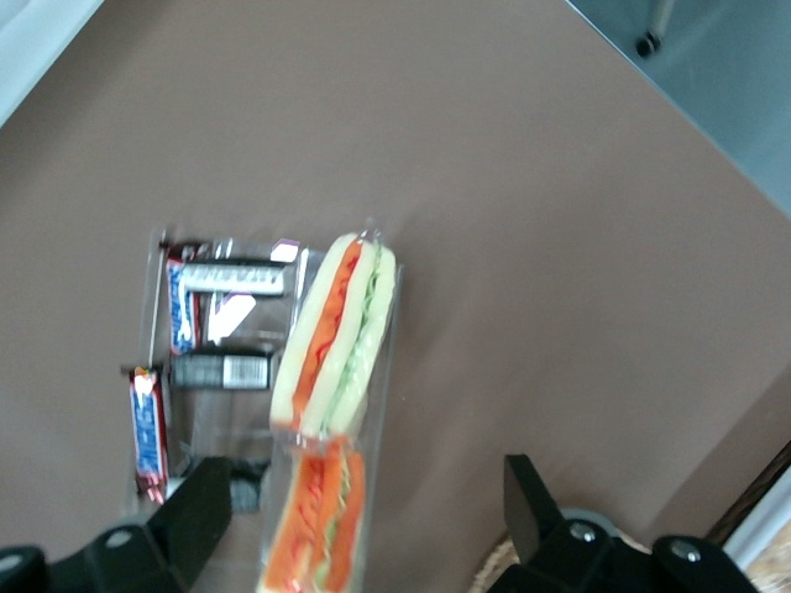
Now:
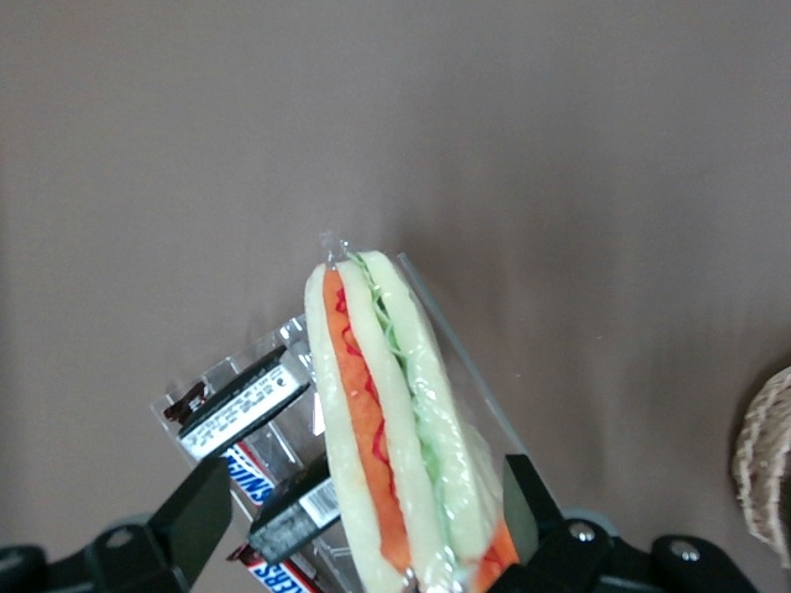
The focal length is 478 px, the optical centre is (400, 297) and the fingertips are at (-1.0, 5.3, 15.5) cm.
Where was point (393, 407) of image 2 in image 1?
[343, 338]
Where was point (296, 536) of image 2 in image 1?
[204, 380]
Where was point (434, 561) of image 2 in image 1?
[316, 419]
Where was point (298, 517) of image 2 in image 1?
[215, 370]
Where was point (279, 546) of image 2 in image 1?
[189, 379]
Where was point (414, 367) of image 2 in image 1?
[369, 326]
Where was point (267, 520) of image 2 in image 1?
[196, 356]
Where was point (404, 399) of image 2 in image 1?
[352, 338]
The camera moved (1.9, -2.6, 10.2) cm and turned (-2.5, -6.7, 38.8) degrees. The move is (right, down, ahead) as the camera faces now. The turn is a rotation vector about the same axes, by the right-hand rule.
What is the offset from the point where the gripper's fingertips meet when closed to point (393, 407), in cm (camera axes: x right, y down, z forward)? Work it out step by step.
Match in image 1: (343, 338)
Lens distortion: small
Corrected for the turn = (343, 338) rotated by (2.5, 6.7, -38.8) degrees = (426, 327)
Disparity in y = 327 - 407 = -80 px
Pixels from centre = 327 - 297 = 30 px
Depth = (focal length · move down - pixels from centre · move ahead) / disparity = (478 · (-2.6) - 30 · 10.2) / (-80) = (-1242.8 - 306) / (-80) = -1548.8 / (-80) = 19.4 cm
Right of the camera = (x - centre x) · depth / focal length = (393 - 400) · 19.4 / 478 = -0.3 cm
Down from the camera = (y - centre y) · depth / focal length = (407 - 297) · 19.4 / 478 = 4.5 cm
Offset = (right, down, depth) - fingertips = (-0.3, 4.5, 19.4) - (-1.0, 5.3, 15.5) = (0.7, -0.8, 3.9) cm
Between the fingers? no
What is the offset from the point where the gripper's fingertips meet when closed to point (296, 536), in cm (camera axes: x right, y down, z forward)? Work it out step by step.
Match in image 1: (204, 380)
Lens distortion: small
Corrected for the turn = (204, 380) rotated by (2.5, 6.7, -38.8) degrees = (348, 440)
Disparity in y = 440 - 536 = -96 px
Pixels from centre = 440 - 297 = 143 px
Depth = (focal length · move down - pixels from centre · move ahead) / disparity = (478 · (-2.6) - 143 · 10.2) / (-96) = (-1242.8 - 1458.6) / (-96) = -2701.4 / (-96) = 28.1 cm
Right of the camera ≈ -6.2 cm
Down from the camera ≈ 14.2 cm
Offset = (right, down, depth) - fingertips = (-6.2, 14.2, 28.1) - (-1.0, 5.3, 15.5) = (-5.2, 8.9, 12.6) cm
Between the fingers? no
